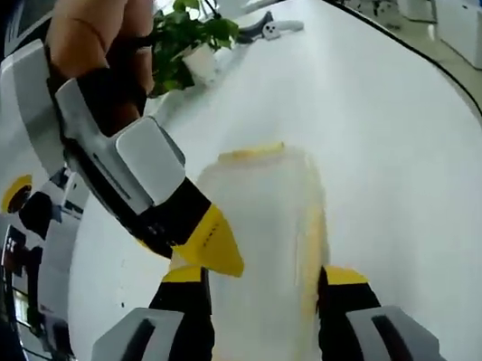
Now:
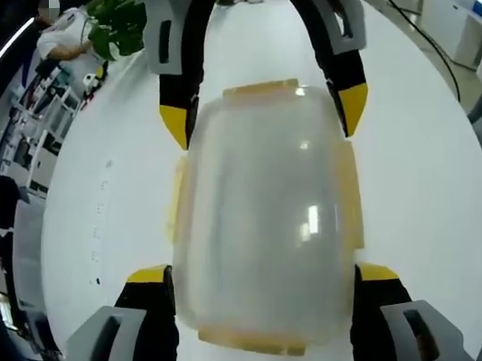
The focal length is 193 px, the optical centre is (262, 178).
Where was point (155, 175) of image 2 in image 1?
hidden
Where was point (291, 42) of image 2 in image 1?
[300, 83]
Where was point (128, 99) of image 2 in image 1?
hidden
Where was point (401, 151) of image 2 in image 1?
[406, 199]
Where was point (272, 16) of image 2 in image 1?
[285, 54]
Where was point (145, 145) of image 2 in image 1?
hidden
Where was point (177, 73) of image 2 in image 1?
moved
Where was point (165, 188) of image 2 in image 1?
hidden
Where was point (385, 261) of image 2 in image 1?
hidden
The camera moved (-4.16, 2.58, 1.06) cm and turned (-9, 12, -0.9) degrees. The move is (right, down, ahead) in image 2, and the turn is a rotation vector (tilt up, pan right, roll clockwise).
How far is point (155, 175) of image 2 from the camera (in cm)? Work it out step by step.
Match in image 1: hidden, so can't triangulate
Estimated depth ≈ 22.5 cm
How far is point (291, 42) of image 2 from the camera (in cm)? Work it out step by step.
Match in image 1: (300, 83)
Lens distortion: too large to triangulate
Estimated depth ≈ 26.8 cm
